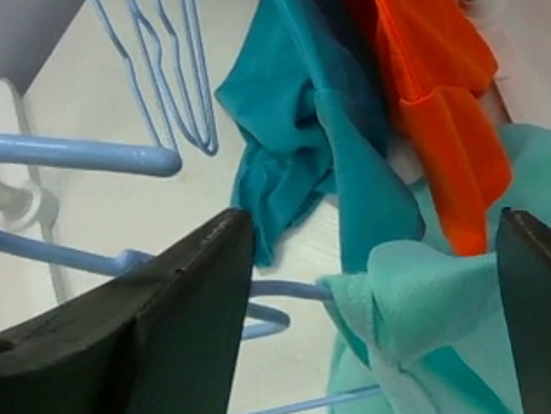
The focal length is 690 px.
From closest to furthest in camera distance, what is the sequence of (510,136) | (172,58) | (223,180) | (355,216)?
(355,216) < (510,136) < (223,180) < (172,58)

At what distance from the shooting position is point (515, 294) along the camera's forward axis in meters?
0.123

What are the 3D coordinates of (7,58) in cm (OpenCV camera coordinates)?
(-32.6, -18.4, 87.5)

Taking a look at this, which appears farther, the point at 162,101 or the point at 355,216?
the point at 162,101

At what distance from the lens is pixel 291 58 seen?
0.701 meters

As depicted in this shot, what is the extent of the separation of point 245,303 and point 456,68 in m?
0.340

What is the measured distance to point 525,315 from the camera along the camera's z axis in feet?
0.378

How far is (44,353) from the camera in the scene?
0.252ft

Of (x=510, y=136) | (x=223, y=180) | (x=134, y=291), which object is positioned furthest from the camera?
(x=223, y=180)

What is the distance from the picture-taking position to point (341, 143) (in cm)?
38.3

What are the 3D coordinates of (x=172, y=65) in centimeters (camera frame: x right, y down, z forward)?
(-11.6, -16.3, 79.7)

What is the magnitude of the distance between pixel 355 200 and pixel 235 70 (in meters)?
0.363

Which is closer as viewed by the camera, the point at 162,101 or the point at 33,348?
the point at 33,348

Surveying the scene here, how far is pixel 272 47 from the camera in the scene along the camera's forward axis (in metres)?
0.711

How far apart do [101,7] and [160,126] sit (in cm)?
21.5

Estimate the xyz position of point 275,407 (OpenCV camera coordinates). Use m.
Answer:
(0.002, 0.168, 0.607)

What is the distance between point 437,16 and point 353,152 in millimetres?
119

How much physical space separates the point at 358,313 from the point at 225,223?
48mm

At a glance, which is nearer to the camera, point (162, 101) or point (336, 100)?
point (336, 100)

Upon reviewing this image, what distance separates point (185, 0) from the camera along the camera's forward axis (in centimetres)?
81.4

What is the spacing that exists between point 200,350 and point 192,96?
0.676 meters

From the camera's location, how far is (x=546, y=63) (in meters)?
0.616

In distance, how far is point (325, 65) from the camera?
14.62 inches
